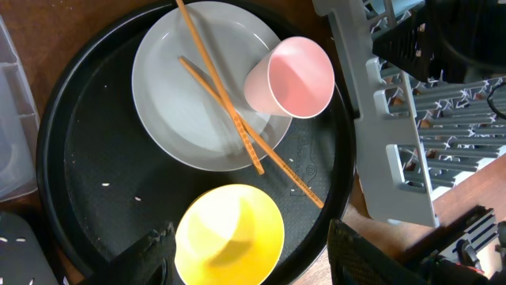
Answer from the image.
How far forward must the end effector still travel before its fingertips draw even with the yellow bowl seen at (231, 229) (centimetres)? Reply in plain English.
That'd be 16.3 cm.

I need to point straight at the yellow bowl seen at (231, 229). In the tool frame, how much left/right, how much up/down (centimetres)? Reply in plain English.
Go 2.6 cm to the left and 15.9 cm down.

